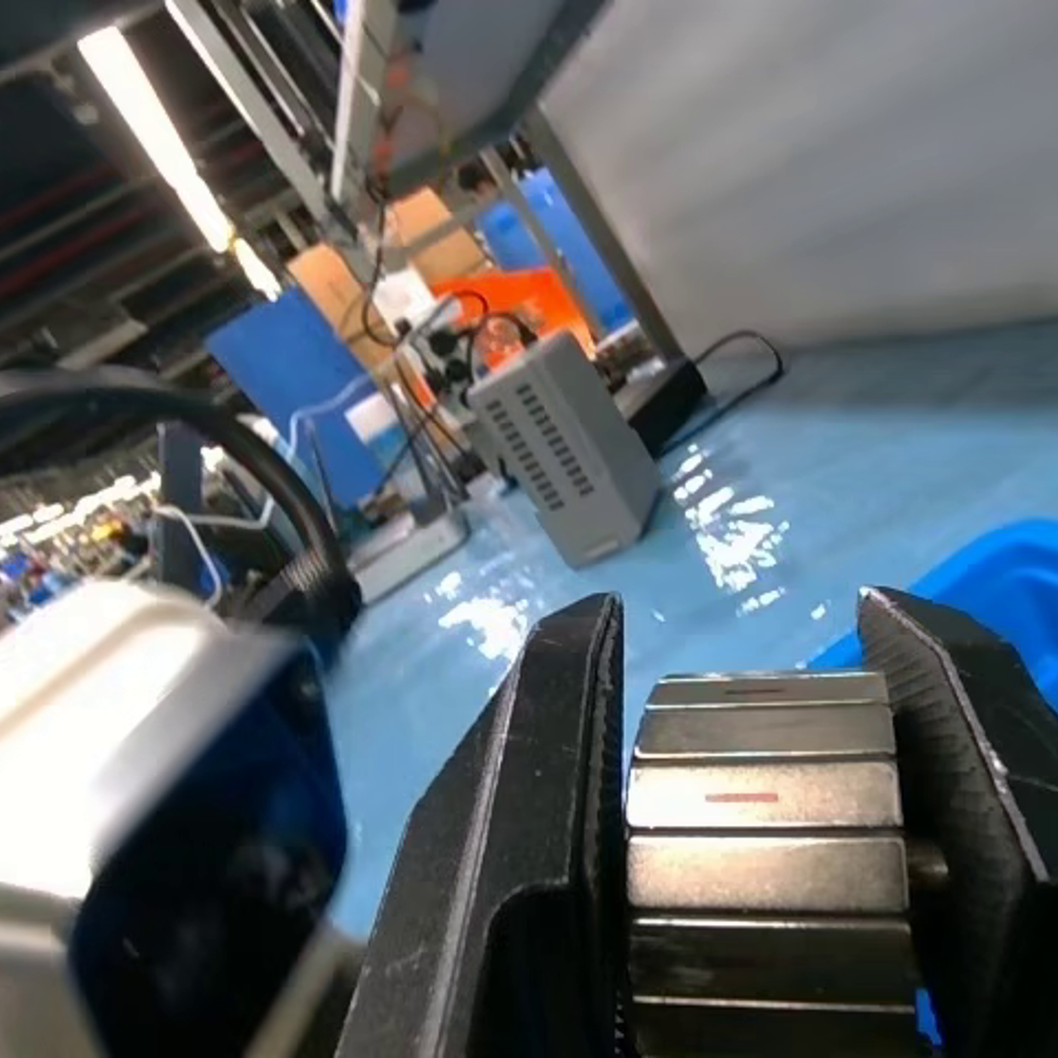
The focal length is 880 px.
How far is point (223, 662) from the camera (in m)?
0.088
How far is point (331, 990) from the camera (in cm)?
10.7
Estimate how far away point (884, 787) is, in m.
0.072
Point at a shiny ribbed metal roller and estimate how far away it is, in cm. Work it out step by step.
Pixel: (770, 880)
Opposite edges: (630, 869), (908, 863)
Size in the image = √((908 - 630)² + (869 - 863)²) = 278 px
Actual size ≈ 2.2 cm
Depth = focal length × actual size / size in the image = 880 × 2.2 / 278 = 7.0 cm
